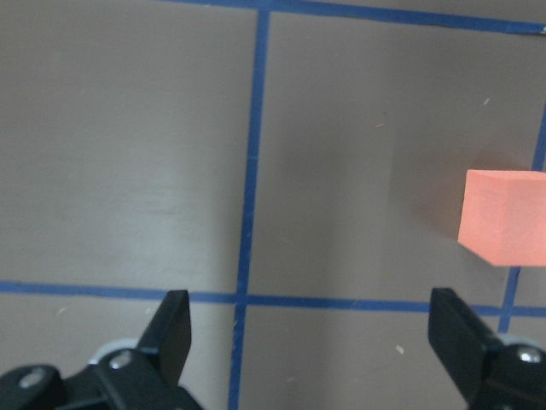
**What distance is the spot at (304,379) from the camera at? Reply in plain English.**
Looks like 339 mm.

**what is distance of the spot at (240,98) to the camera
Reply in plain English.**
The camera is 307 mm from the spot at (240,98).

**What distance separates the spot at (304,379) from the spot at (140,240)? Reply in plain English.**
Roughly 181 mm in a straight line.

**What's the z-distance of the spot at (31,308) from the camera? Reply in plain English.**
It's 317 mm away.

**How far back from the lens is the spot at (140,240)? Reply in plain English.**
About 316 mm from the camera.

**What is the depth value of the spot at (519,298)? Reply in plain English.**
Approximately 343 mm.

